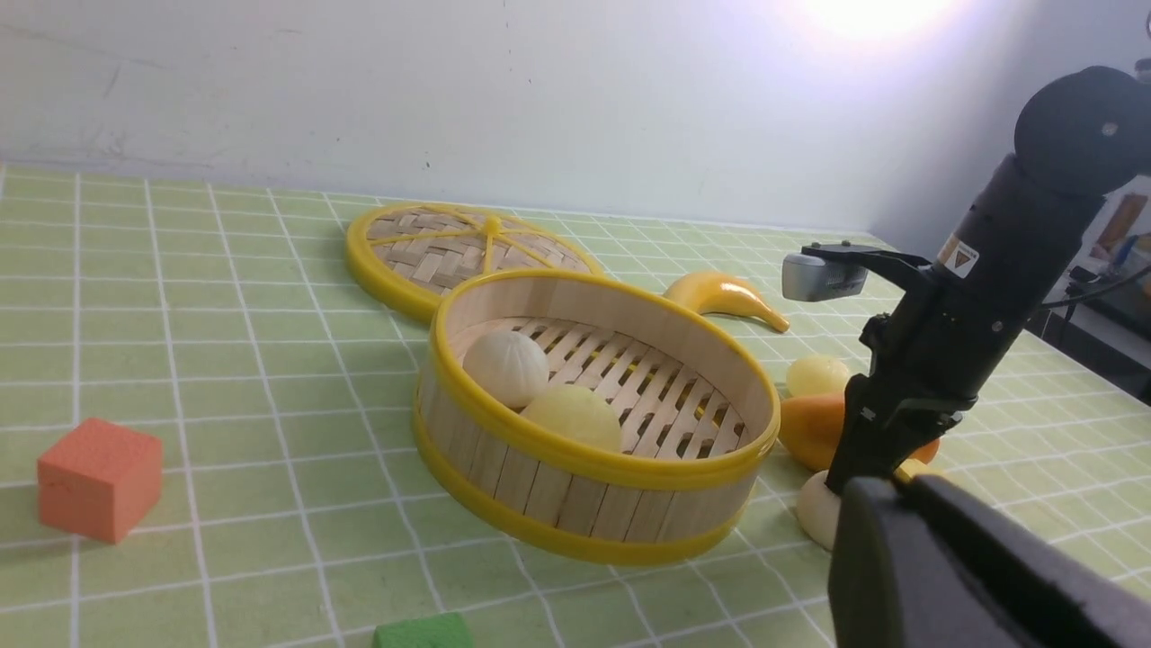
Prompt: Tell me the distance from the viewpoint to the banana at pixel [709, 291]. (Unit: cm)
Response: About 72.5 cm

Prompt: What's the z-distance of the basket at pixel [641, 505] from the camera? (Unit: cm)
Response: About 41.3 cm

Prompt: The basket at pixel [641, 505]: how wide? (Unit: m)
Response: About 0.193 m

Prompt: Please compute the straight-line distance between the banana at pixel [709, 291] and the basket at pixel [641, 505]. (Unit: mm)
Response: About 346 mm

